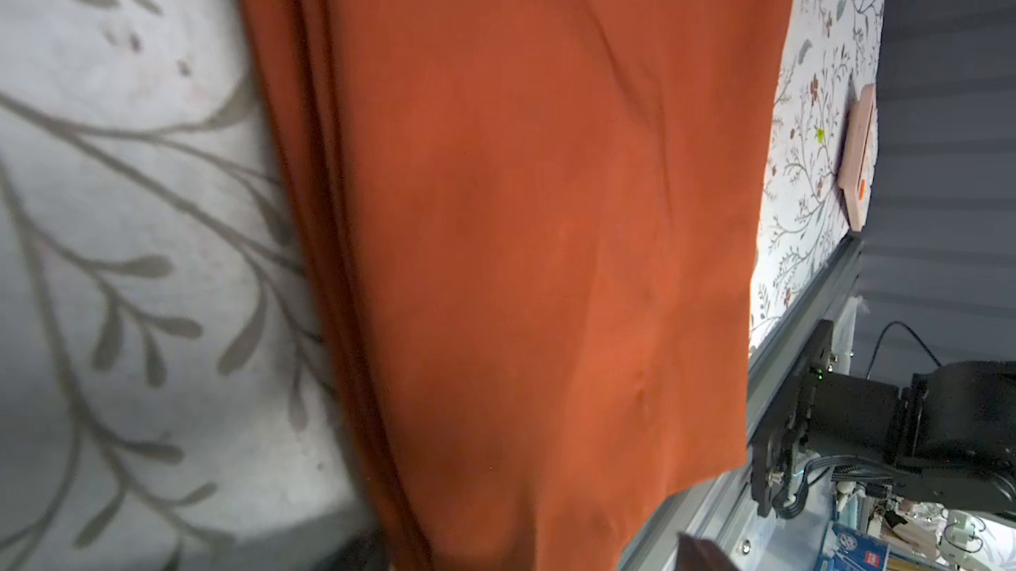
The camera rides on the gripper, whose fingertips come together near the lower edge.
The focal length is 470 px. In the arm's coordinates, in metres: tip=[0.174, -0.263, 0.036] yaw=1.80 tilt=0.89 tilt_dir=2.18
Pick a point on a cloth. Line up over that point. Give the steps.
Cloth: pixel (517, 43)
Spot straight below the gripper: (478, 535)
Gap right in the picture: about 0.012 m
Gap up in the picture: about 0.097 m
Picture right, in the arm's axes = (cos(yaw), sin(yaw)) = (cos(1.80), sin(1.80)) = (-0.227, 0.974)
Picture up, in the arm's axes = (-sin(yaw), cos(yaw)) = (-0.974, -0.227)
Move = gap right * picture right + gap up * picture up = 0.012 * (-0.227, 0.974) + 0.097 * (-0.974, -0.227) = (-0.097, -0.010) m
Target = tip + move = (0.174, -0.263) + (-0.097, -0.010) = (0.077, -0.273) m
Distance to move = sqrt((-0.097)^2 + (-0.010)^2) = 0.098 m
Lined up to begin with (within 0.02 m)? 0.098 >= 0.02, so no
